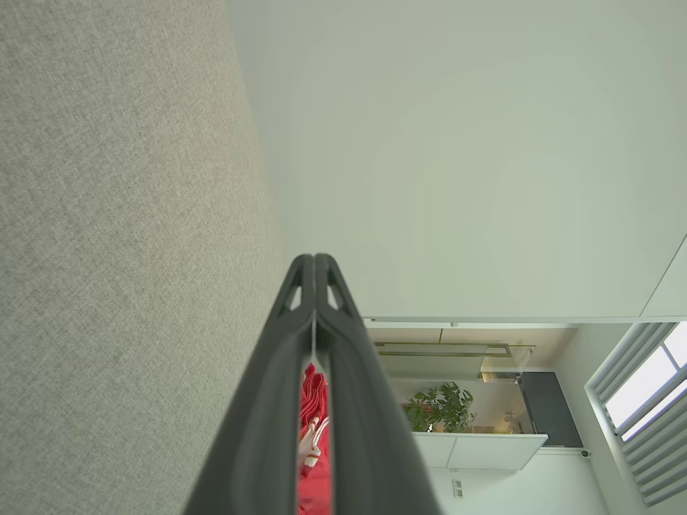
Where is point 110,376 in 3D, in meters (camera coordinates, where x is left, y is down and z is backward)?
(0.112, 0.058, -0.156)

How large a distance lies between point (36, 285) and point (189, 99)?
15.1 cm

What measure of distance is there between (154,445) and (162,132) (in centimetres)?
18.1

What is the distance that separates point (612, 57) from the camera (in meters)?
0.518

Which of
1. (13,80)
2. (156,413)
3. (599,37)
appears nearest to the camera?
(13,80)

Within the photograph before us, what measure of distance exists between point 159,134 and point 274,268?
0.769ft

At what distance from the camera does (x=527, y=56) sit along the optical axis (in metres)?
0.523

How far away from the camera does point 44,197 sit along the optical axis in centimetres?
11.8

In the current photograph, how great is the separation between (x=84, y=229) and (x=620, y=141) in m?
0.750

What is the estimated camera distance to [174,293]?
0.200 meters

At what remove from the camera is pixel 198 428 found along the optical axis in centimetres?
23.4

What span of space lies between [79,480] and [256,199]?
10.18 inches

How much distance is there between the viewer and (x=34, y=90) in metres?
0.111

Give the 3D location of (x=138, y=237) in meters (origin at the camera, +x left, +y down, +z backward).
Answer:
(0.106, -0.011, -0.169)

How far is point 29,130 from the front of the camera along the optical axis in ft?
0.362

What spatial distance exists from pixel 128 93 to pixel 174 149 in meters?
0.044

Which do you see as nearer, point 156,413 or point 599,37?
point 156,413

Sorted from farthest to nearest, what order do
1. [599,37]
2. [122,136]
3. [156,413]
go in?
[599,37]
[156,413]
[122,136]

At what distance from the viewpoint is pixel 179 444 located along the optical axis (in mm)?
214

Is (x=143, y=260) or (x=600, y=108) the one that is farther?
(x=600, y=108)

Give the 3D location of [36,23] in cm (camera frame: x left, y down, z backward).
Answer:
(11.4, -8.8, -11.0)

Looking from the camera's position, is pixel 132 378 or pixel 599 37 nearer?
pixel 132 378

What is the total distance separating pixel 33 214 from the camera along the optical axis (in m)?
0.114
